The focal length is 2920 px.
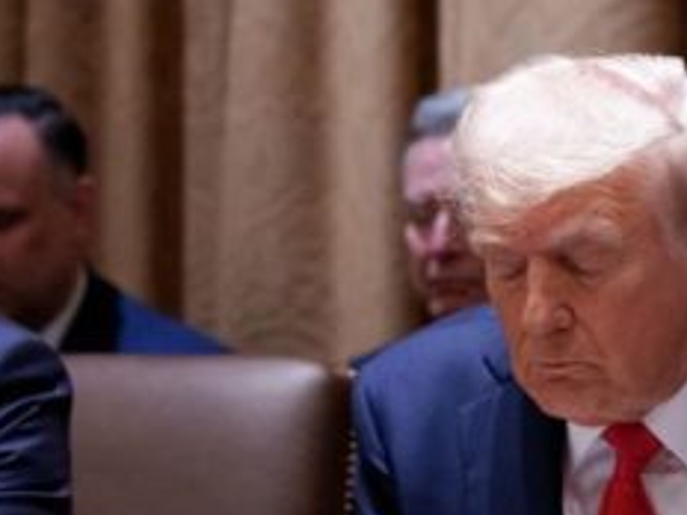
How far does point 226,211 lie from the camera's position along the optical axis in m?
5.28

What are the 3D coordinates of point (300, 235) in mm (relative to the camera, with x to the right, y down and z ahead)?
(-76, -40, 5251)

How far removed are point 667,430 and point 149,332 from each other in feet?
7.59

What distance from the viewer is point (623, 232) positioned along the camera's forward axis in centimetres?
262

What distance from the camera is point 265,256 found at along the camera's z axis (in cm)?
526

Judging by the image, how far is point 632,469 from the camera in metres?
2.73

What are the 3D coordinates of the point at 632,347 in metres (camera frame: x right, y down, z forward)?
(0.26, 0.08, 2.64)

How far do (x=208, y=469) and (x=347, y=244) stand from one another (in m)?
1.92

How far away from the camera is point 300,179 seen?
5.25 meters

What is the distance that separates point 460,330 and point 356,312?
2.21m

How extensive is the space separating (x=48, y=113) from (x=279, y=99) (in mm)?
456

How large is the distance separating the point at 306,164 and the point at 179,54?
37 cm

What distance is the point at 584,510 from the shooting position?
2791 mm

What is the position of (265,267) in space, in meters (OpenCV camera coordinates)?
(-0.14, 0.02, 5.27)

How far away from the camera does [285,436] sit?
3.24m

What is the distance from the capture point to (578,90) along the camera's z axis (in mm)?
2663

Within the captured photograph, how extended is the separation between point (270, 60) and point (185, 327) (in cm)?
52

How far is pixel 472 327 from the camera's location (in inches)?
115
